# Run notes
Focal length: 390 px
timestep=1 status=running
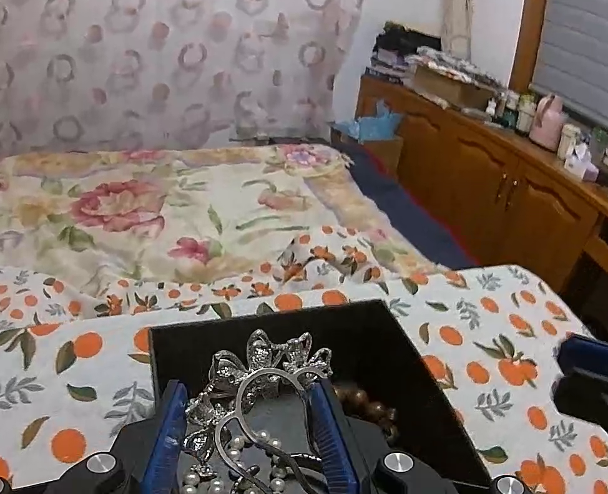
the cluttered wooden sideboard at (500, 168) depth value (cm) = 137.1
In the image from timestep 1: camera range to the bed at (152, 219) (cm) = 87.1
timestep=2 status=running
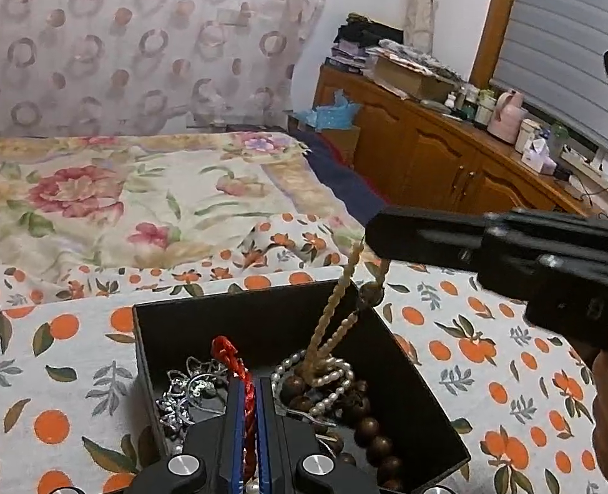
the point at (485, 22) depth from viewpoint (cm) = 158.0
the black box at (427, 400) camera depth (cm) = 17.4
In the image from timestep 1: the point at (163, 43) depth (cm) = 158.4
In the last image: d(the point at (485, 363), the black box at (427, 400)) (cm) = 14.9
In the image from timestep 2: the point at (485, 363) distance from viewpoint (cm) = 28.9
